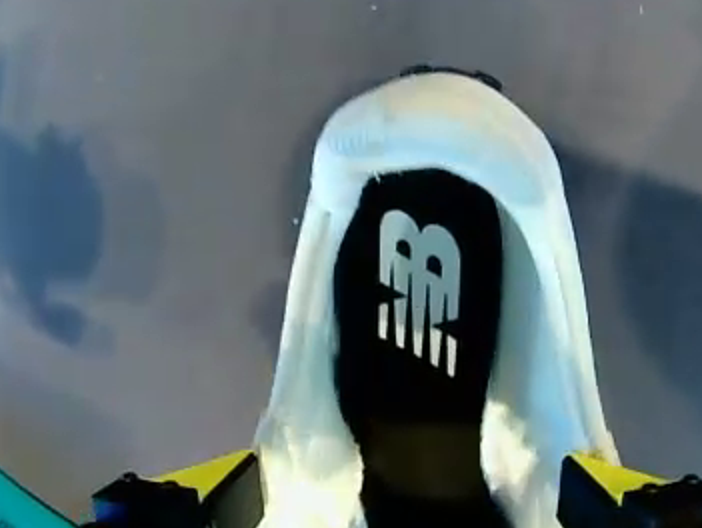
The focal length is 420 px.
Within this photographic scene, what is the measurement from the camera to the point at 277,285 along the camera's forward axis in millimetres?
199

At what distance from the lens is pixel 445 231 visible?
0.138 metres

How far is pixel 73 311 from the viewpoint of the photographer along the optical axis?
0.773 feet

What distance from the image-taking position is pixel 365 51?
18.0 cm

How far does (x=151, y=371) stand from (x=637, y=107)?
290mm

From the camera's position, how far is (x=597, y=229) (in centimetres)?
16.3

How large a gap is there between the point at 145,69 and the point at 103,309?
0.469 feet

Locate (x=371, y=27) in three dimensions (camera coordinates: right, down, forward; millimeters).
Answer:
(6, -112, 178)

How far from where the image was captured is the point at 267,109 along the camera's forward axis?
0.633ft

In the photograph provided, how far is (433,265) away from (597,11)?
153mm

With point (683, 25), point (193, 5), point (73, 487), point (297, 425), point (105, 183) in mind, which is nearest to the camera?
point (297, 425)

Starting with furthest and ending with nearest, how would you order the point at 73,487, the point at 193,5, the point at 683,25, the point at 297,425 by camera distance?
the point at 73,487 → the point at 193,5 → the point at 683,25 → the point at 297,425

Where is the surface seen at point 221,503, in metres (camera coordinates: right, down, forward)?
(-0.030, 0.050, 0.078)

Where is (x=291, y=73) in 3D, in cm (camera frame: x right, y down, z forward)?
(-3.1, -9.2, 18.9)

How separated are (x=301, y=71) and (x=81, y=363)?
0.227 metres

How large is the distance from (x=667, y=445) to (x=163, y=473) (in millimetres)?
301

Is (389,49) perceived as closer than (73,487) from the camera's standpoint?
Yes

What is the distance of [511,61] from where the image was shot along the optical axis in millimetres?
165

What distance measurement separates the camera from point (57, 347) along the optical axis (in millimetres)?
244

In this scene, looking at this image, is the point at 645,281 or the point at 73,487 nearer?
the point at 645,281

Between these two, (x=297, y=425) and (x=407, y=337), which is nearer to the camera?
(x=297, y=425)

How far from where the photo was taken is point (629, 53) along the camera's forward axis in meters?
0.151

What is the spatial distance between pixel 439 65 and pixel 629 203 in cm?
10.6
